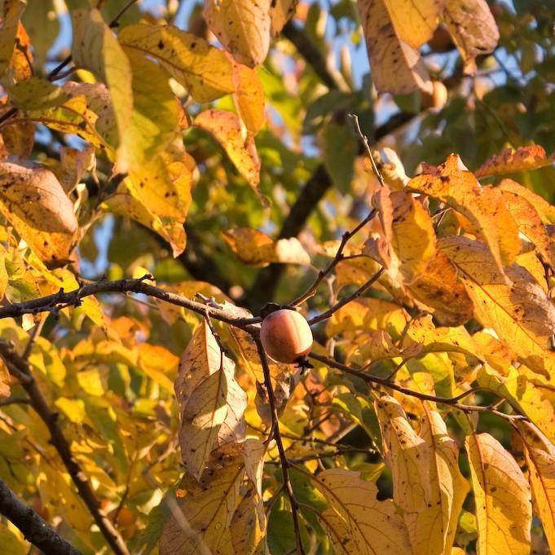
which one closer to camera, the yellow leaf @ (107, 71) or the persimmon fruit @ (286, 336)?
Going with the yellow leaf.

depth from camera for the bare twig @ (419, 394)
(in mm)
I'd estimate 921 mm.

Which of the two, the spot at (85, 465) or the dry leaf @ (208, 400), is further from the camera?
The spot at (85, 465) lies farther out.

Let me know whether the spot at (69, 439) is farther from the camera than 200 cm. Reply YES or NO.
NO.

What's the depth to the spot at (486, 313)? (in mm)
It's about 875 mm away.

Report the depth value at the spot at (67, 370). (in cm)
It's about 124.5 cm away.

